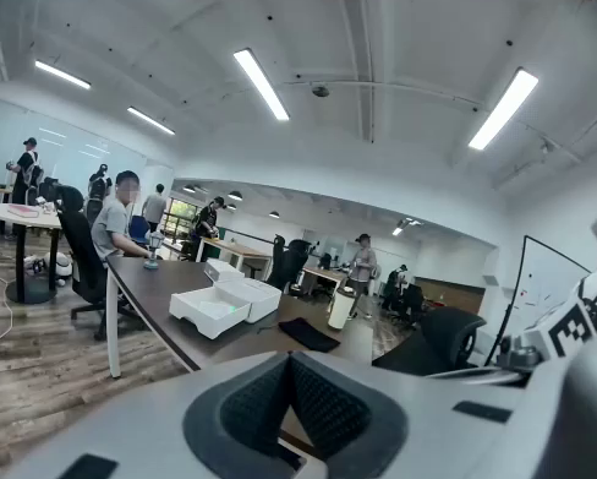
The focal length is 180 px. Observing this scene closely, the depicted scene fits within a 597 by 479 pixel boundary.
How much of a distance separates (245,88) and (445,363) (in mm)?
4405

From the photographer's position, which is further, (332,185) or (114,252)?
(332,185)

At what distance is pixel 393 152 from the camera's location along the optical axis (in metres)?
3.060

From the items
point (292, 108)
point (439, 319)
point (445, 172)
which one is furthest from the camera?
point (292, 108)

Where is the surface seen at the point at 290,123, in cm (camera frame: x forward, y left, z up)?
(369.6, 14.3, 252.1)

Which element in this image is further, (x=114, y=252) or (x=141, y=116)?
(x=141, y=116)

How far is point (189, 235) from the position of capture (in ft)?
10.228

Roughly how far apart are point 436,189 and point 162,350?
4165mm

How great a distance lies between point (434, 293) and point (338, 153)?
12.008 feet

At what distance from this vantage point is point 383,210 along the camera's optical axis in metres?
3.058

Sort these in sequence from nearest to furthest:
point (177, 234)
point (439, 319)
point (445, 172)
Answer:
point (439, 319), point (445, 172), point (177, 234)

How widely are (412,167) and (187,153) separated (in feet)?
19.211

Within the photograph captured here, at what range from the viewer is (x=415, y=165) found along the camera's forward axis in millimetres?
2908

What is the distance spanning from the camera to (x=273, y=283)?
206.0 cm

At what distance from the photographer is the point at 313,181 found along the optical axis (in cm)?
346.9

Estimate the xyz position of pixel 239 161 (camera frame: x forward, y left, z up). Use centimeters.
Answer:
(415.7, 138.9, 189.8)

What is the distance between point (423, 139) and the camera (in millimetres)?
2689

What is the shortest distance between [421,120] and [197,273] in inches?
138.32

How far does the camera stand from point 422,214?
109.05 inches

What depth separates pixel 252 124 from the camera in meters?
4.127

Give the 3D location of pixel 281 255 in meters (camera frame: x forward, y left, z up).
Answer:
(2.079, 0.187, -0.180)

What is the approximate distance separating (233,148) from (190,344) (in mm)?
4872

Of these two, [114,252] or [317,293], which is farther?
[317,293]
